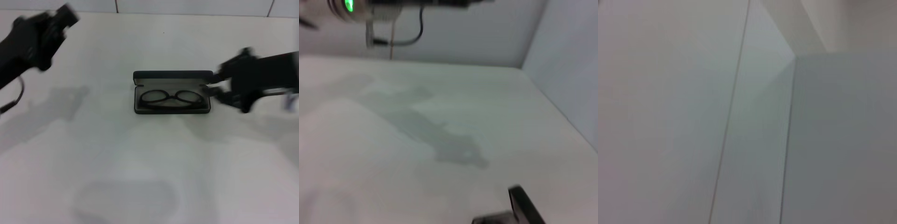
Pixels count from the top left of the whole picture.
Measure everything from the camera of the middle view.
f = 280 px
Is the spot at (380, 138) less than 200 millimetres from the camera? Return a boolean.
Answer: False
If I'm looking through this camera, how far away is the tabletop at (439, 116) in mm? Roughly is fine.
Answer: Approx. 594 millimetres.
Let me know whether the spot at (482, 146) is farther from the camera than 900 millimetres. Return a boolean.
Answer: False
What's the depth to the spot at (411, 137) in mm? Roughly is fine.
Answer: Approx. 519 millimetres.
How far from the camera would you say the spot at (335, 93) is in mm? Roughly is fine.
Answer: Approx. 585 millimetres.
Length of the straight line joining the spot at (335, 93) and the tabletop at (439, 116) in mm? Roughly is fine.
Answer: Approx. 217 millimetres.
